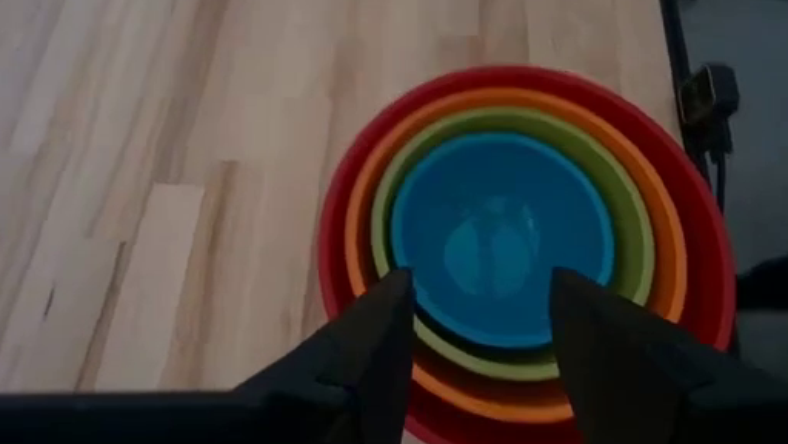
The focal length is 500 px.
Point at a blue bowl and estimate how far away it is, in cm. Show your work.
Position in the image: (497, 211)
Opposite edges: (426, 311), (571, 162)
Size in the image = sqrt((571 - 426)**2 + (311 - 162)**2) = 208 px
Actual size ~ 14.6 cm
Distance from the camera = focal length * actual size / size in the image = 500 * 14.6 / 208 = 35.1 cm
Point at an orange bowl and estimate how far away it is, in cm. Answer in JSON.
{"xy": [668, 287], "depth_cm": 31.8}
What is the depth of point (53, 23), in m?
0.445
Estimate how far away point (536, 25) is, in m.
0.508
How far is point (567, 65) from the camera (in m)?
0.494
